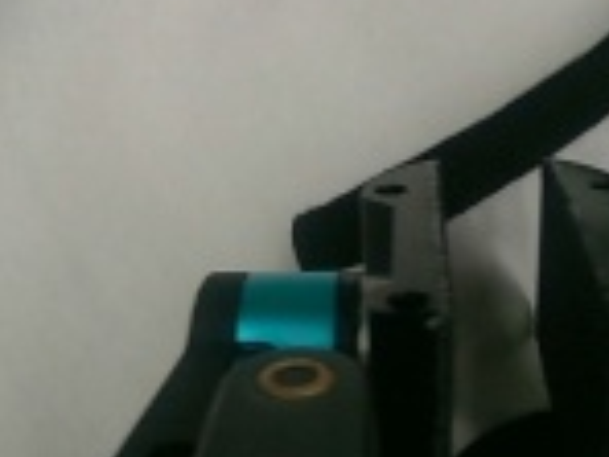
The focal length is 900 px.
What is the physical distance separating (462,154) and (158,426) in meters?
0.065

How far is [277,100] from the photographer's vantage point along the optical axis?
5.30 inches

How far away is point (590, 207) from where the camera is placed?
0.088 m

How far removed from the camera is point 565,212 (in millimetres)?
89

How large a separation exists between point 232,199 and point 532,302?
47mm

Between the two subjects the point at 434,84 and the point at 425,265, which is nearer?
the point at 425,265

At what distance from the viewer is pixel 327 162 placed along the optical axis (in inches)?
5.05

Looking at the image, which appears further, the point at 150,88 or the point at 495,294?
the point at 150,88

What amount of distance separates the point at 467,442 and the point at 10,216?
74 millimetres

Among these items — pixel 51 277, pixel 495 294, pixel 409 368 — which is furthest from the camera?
pixel 51 277

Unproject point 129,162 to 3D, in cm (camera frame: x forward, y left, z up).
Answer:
(13.3, 2.5, 0.9)

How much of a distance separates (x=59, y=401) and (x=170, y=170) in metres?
0.035

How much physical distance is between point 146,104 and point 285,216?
30mm

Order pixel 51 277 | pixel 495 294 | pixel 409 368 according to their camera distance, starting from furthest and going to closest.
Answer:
pixel 51 277 → pixel 495 294 → pixel 409 368

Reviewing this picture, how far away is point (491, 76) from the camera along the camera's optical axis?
132 millimetres

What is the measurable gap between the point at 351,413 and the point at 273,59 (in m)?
0.081

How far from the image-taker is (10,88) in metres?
0.142

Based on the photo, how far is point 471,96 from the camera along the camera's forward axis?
5.13 inches

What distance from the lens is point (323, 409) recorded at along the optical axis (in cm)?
6.8

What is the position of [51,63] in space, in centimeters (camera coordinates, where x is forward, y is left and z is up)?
(14.3, 3.8, 2.5)

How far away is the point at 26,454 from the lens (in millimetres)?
114

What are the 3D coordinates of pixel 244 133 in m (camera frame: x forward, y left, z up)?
(0.132, 0.008, 0.014)
